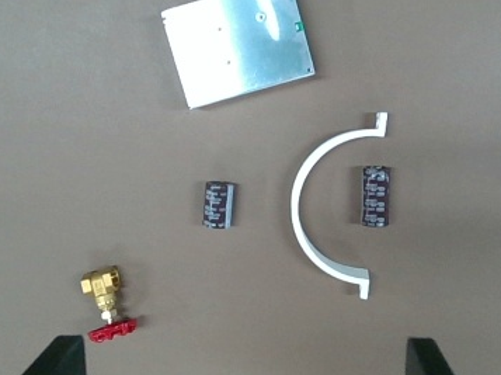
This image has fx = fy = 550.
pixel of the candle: Not in frame.
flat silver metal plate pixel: (240, 42)
